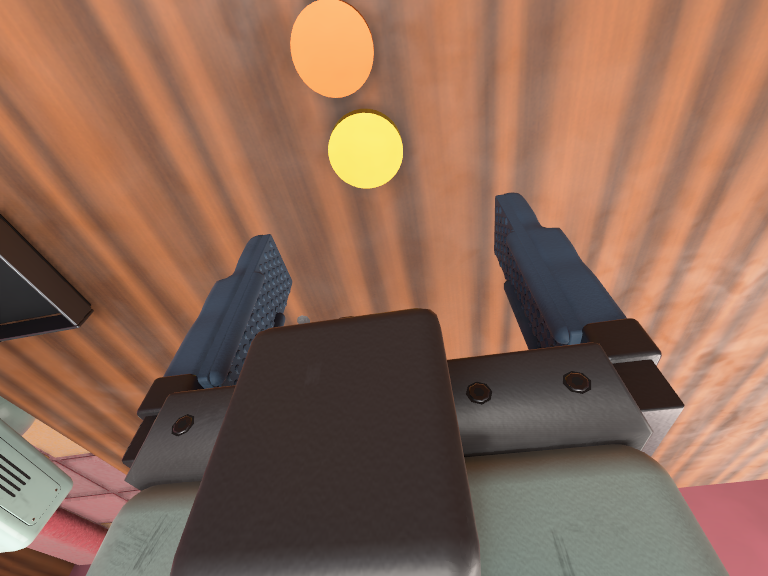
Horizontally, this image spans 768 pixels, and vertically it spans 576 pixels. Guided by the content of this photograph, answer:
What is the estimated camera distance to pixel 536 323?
11.0 cm

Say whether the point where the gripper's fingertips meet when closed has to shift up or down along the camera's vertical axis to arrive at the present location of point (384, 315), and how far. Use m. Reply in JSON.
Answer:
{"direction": "down", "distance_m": 0.025}

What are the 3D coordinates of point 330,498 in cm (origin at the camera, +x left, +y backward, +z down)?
(0.6, -3.7, 2.2)

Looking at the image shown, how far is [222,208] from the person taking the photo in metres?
0.261

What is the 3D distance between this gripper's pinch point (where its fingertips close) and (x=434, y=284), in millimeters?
163

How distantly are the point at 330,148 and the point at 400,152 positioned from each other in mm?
45

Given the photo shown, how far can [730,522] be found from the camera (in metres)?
1.418

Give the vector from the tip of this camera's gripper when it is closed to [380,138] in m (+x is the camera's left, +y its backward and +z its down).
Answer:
(0.003, -0.065, -0.073)

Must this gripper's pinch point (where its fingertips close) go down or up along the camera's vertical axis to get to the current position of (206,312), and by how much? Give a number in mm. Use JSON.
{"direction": "down", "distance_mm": 28}

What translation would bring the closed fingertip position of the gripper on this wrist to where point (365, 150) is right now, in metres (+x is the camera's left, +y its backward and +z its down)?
(0.012, -0.070, -0.068)

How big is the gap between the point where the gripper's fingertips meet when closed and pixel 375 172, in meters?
0.098

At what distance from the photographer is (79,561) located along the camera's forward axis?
1.583 metres

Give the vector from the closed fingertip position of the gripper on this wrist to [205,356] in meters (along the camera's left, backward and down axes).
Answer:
(0.052, 0.054, 0.040)

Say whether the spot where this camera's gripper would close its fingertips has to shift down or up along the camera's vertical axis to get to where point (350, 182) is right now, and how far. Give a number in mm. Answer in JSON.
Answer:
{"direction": "up", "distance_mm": 51}

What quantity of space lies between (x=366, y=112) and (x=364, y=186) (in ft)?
0.153

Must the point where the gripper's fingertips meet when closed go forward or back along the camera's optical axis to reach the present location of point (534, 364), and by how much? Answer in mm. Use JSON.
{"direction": "back", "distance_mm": 87}

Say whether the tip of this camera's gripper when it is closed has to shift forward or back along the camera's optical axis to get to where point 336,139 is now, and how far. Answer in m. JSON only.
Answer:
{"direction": "forward", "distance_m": 0.065}

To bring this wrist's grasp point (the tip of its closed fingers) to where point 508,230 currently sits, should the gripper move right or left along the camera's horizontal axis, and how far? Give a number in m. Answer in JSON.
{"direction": "right", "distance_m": 0.044}

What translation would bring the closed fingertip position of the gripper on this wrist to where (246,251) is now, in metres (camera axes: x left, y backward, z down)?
(0.056, 0.013, 0.006)

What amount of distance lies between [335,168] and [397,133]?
46 millimetres
